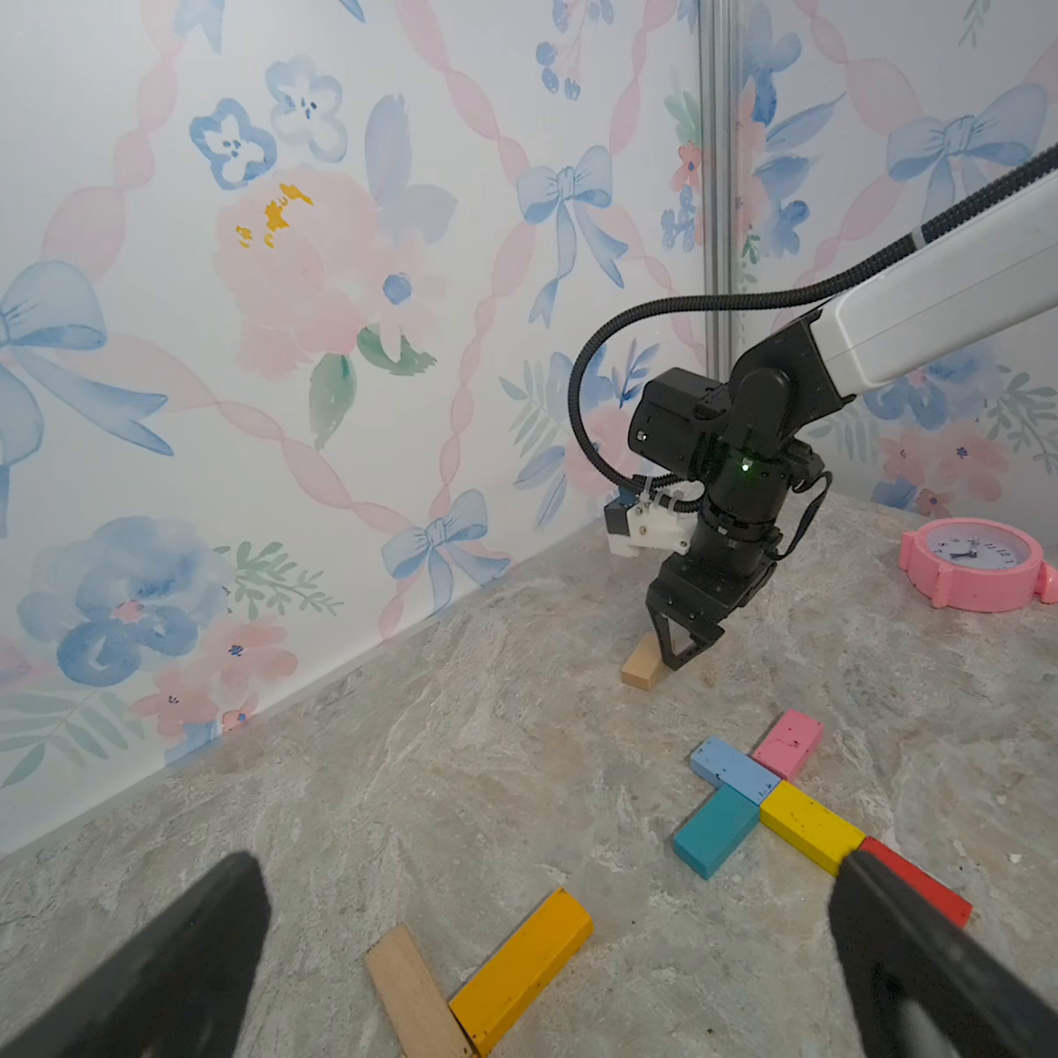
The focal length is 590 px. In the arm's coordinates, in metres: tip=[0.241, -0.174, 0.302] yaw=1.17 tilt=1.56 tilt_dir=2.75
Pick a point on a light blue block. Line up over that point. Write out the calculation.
Light blue block: at (719, 762)
Going straight down, the gripper lands: below the image
Gap right in the image ≈ 0.082 m
Gap up in the image ≈ 0.262 m
Image right, in the arm's axes = (cos(yaw), sin(yaw)) = (cos(1.17), sin(1.17)) = (0.390, 0.921)
Image up, in the arm's axes = (-sin(yaw), cos(yaw)) = (-0.921, 0.390)
Move = gap right * image right + gap up * image up = 0.082 * (0.390, 0.921) + 0.262 * (-0.921, 0.390) = (-0.209, 0.178) m
New position = tip + move = (0.241, -0.174) + (-0.209, 0.178) = (0.032, 0.004) m
Length of the move = sqrt((-0.209)^2 + 0.178^2) = 0.275 m
Lined up before moving (within 0.02 m)? 0.275 >= 0.02, so no
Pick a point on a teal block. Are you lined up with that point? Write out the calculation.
Teal block: at (726, 817)
Going straight down, the gripper lands: below the image
Gap right in the image ≈ 0.076 m
Gap up in the image ≈ 0.218 m
Image right, in the arm's axes = (cos(yaw), sin(yaw)) = (cos(1.17), sin(1.17)) = (0.390, 0.921)
Image up, in the arm's axes = (-sin(yaw), cos(yaw)) = (-0.921, 0.390)
Move = gap right * image right + gap up * image up = 0.076 * (0.390, 0.921) + 0.218 * (-0.921, 0.390) = (-0.171, 0.155) m
New position = tip + move = (0.241, -0.174) + (-0.171, 0.155) = (0.070, -0.019) m
Length of the move = sqrt((-0.171)^2 + 0.155^2) = 0.231 m
Lined up (within 0.02 m)? 0.231 >= 0.02, so no
